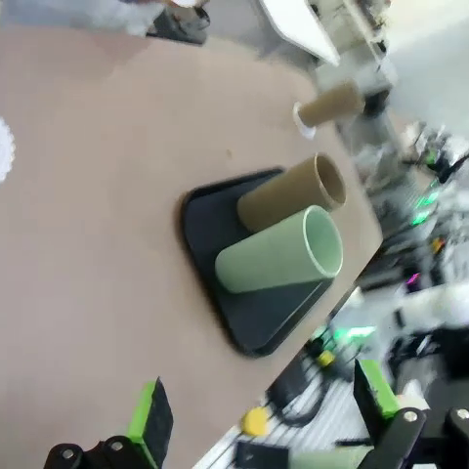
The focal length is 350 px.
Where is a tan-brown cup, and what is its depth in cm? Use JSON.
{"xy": [313, 183], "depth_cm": 46.1}
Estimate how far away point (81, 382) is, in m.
0.289
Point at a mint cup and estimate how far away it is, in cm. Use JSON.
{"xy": [297, 249], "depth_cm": 38.2}
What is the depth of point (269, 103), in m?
0.756
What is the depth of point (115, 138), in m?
0.392
